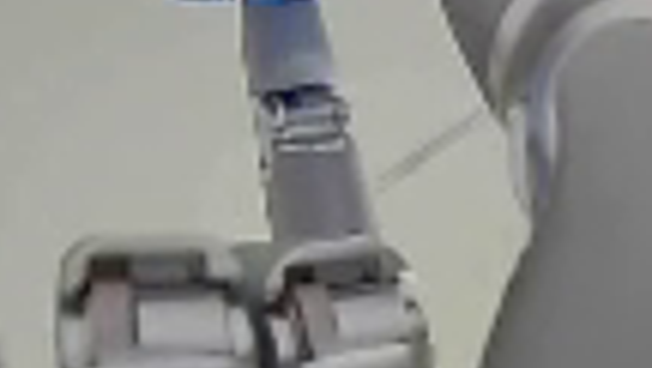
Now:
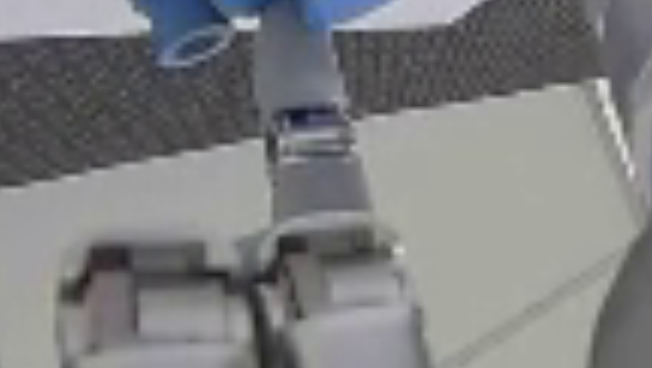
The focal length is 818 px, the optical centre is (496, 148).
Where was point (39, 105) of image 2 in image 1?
out of view
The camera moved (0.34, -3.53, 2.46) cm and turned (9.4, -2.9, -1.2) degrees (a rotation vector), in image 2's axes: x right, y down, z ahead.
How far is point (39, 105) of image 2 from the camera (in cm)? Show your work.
Match in image 1: out of view, so can't triangulate
Depth by eye ≈ 20.4 cm
